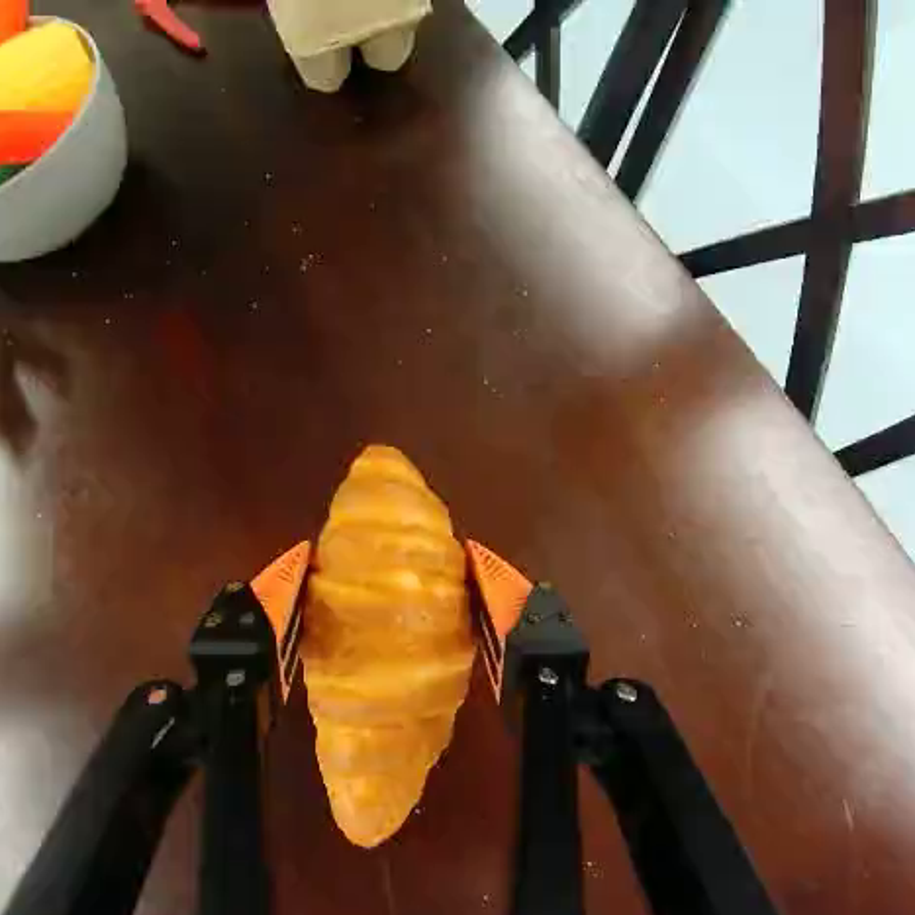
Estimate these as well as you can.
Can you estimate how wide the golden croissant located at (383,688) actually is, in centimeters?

~5.9cm.

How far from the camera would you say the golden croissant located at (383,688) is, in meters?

~0.154m.

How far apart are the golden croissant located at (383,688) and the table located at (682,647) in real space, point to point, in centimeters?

~13.5cm.

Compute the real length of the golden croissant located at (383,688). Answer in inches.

~5.2in.

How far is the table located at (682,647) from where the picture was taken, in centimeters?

~19.8cm.

